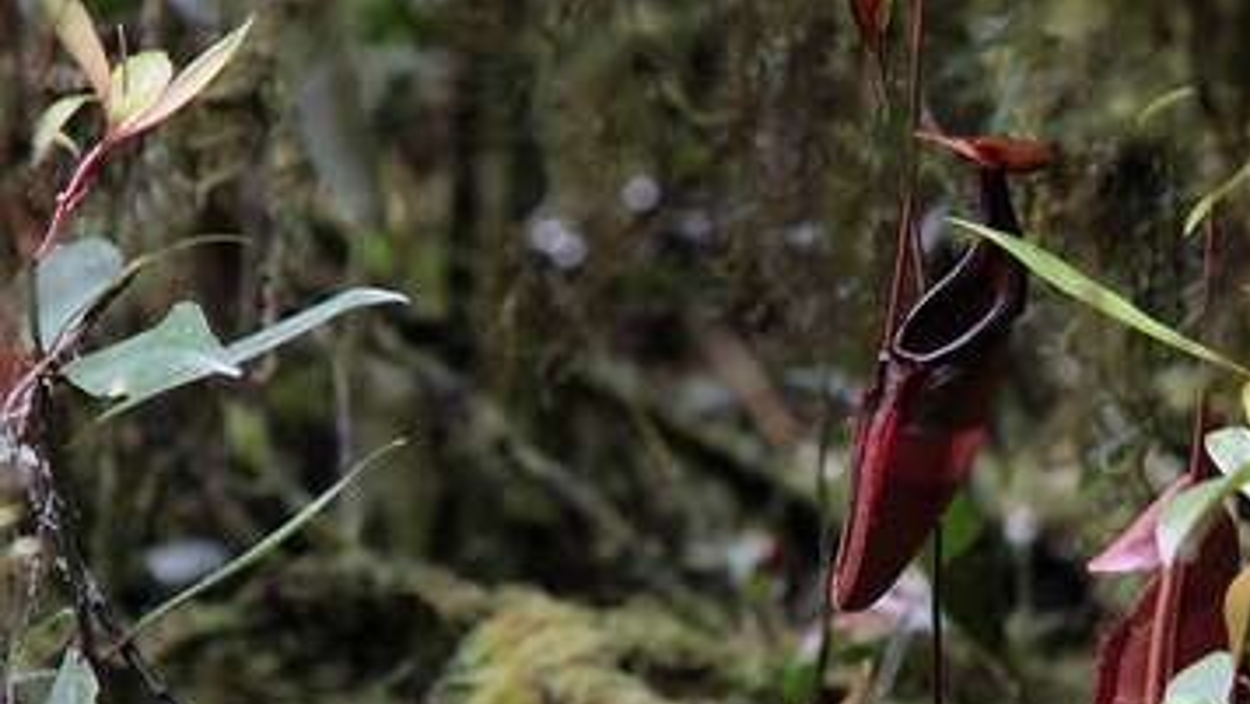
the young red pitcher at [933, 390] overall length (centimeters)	16
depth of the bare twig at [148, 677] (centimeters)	108
